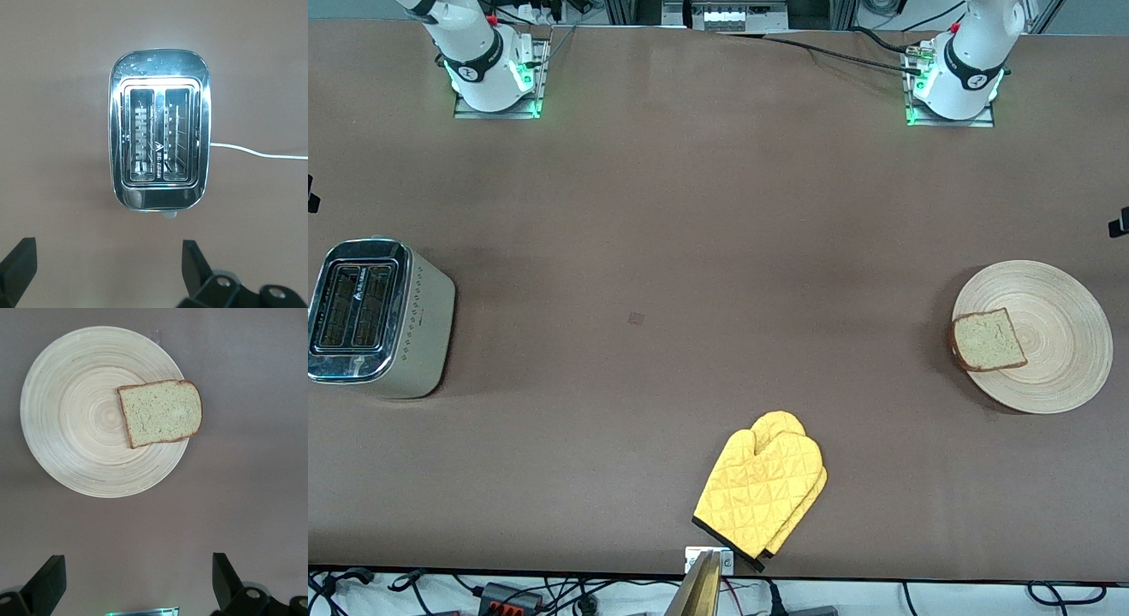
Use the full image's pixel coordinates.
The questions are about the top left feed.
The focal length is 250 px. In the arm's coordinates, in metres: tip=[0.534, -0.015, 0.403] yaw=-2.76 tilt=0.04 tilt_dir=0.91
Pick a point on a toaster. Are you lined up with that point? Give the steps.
Toaster: pixel (158, 141)
Where the gripper would land: (124, 173)
Error right in the picture: about 0.053 m
Error up in the picture: about 0.049 m
Picture right, in the arm's axes = (cos(yaw), sin(yaw)) = (cos(-2.76), sin(-2.76)) = (-0.928, -0.372)
Picture up, in the arm's axes = (-sin(yaw), cos(yaw)) = (0.372, -0.928)
Move = error right * picture right + error up * picture up = 0.053 * (-0.928, -0.372) + 0.049 * (0.372, -0.928) = (-0.031, -0.065) m
New position = tip + move = (0.534, -0.015) + (-0.031, -0.065) = (0.503, -0.080) m
Distance to move = sqrt((-0.031)^2 + (-0.065)^2) = 0.072 m
Lined up (within 0.02 m)? 0.072 >= 0.02, so no
